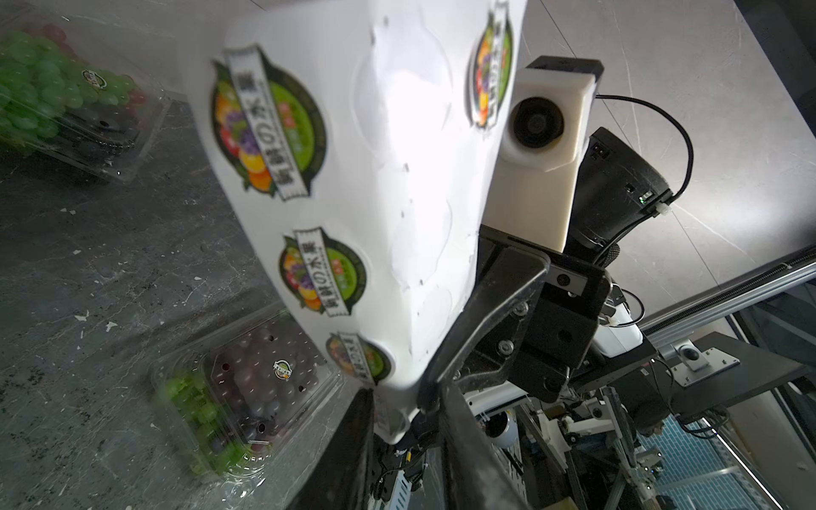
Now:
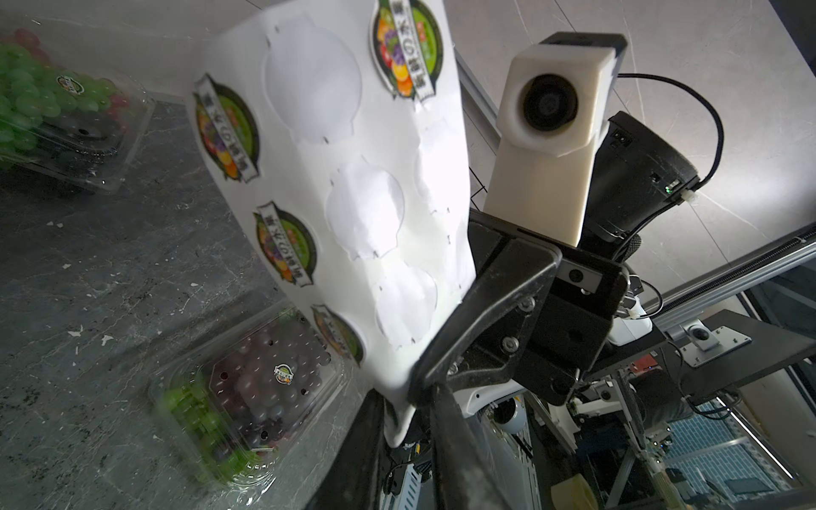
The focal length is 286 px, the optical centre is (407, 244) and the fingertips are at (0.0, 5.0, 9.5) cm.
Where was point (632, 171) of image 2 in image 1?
[609, 181]
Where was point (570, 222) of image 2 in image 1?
[556, 231]
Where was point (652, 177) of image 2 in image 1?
[626, 188]
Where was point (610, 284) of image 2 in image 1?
[594, 286]
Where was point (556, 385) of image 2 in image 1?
[548, 383]
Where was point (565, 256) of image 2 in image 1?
[553, 262]
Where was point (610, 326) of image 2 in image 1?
[595, 326]
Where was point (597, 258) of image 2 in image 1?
[581, 263]
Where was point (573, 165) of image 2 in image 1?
[559, 179]
